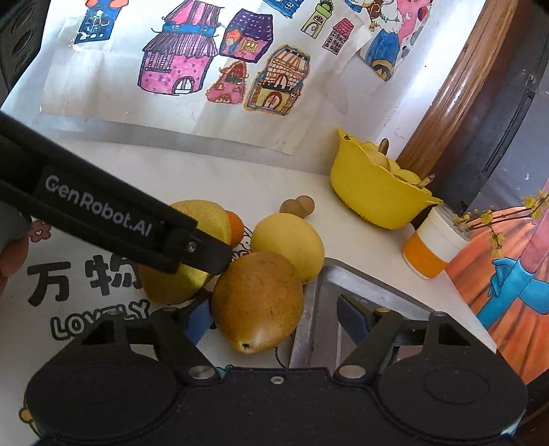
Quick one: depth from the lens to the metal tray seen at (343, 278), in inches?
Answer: About 9.6 in.
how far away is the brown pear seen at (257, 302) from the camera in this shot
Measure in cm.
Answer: Around 11.6 cm.
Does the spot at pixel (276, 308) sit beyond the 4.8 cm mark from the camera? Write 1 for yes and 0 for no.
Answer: 1
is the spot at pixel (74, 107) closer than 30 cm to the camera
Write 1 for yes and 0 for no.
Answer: 1
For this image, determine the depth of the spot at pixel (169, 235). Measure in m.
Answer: 0.079 m or so.
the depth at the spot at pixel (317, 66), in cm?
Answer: Estimated at 30.0 cm.
